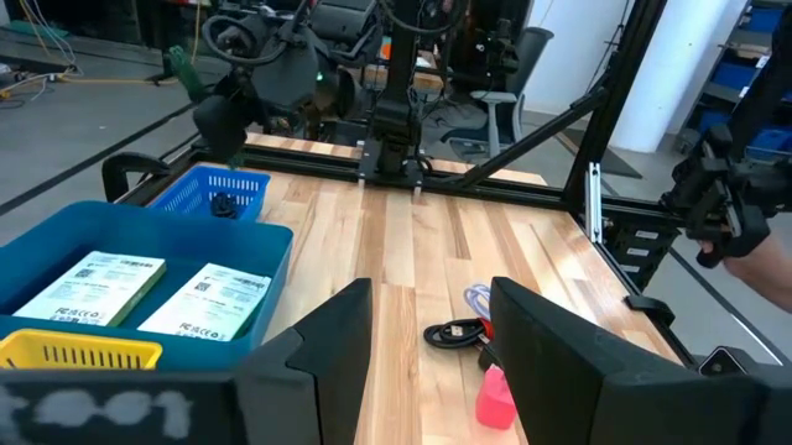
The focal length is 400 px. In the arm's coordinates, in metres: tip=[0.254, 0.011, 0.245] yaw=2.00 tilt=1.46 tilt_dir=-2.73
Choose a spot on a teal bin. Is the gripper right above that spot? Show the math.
Teal bin: pixel (245, 246)
Where the gripper would land: below the picture
Error right in the picture ≈ -0.169 m
Error up in the picture ≈ 0.329 m
Picture right, in the arm's axes = (cos(yaw), sin(yaw)) = (cos(2.00), sin(2.00)) = (-0.416, 0.909)
Picture up, in the arm's axes = (-sin(yaw), cos(yaw)) = (-0.909, -0.416)
Move = error right × picture right + error up × picture up = -0.169 × (-0.416, 0.909) + 0.329 × (-0.909, -0.416) = (-0.229, -0.290) m
Target = tip + move = (0.254, 0.011) + (-0.229, -0.290) = (0.025, -0.279) m
Distance to move = √((-0.229)² + (-0.290)²) = 0.370 m
Lined up (within 0.02 m)? 0.370 ≥ 0.02, so no
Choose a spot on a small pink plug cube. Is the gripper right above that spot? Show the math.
Small pink plug cube: pixel (496, 409)
Where the gripper would land: below the picture
Error right in the picture ≈ 0.110 m
Error up in the picture ≈ 0.155 m
Picture right, in the arm's axes = (cos(yaw), sin(yaw)) = (cos(2.00), sin(2.00)) = (-0.416, 0.909)
Picture up, in the arm's axes = (-sin(yaw), cos(yaw)) = (-0.909, -0.416)
Move = error right × picture right + error up × picture up = 0.110 × (-0.416, 0.909) + 0.155 × (-0.909, -0.416) = (-0.187, 0.036) m
Target = tip + move = (0.254, 0.011) + (-0.187, 0.036) = (0.067, 0.047) m
Distance to move = √((-0.187)² + 0.036²) = 0.190 m
Lined up (within 0.02 m)? 0.190 ≥ 0.02, so no
